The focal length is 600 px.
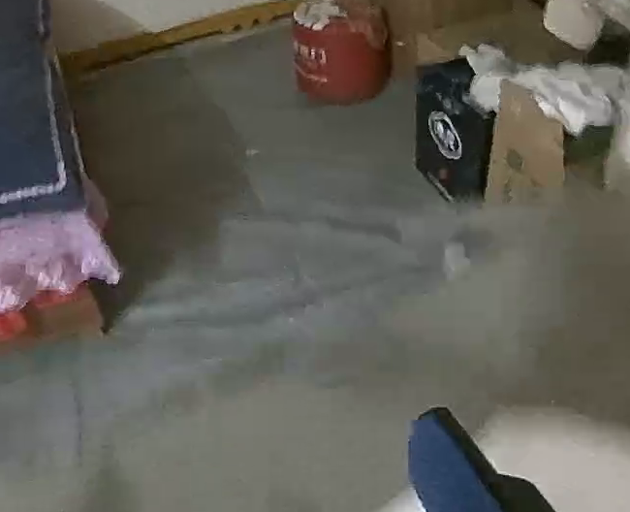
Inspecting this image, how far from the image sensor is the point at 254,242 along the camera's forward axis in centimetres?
147.3

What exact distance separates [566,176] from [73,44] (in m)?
1.862

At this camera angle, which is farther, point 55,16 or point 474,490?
point 55,16

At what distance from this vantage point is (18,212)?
2.975ft

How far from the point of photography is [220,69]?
2.117 metres

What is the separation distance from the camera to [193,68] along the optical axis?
2131mm

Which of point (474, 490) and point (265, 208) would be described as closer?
point (474, 490)

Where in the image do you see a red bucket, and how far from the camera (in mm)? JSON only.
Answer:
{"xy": [340, 51], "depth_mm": 1778}

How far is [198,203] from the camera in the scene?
5.175 feet

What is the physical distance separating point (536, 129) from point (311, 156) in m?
0.734

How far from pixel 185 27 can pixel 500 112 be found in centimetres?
150.5

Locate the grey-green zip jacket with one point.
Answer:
(578, 328)

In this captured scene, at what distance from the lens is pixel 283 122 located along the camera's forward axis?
1.840m

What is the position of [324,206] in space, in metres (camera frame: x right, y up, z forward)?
(0.025, 0.128, 1.558)

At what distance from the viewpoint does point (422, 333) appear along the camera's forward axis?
308 mm

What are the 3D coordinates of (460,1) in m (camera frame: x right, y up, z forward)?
(0.452, 0.710, 1.585)

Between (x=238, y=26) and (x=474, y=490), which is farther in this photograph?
(x=238, y=26)

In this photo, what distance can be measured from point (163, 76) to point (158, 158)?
538 millimetres

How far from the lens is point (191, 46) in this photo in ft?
7.461
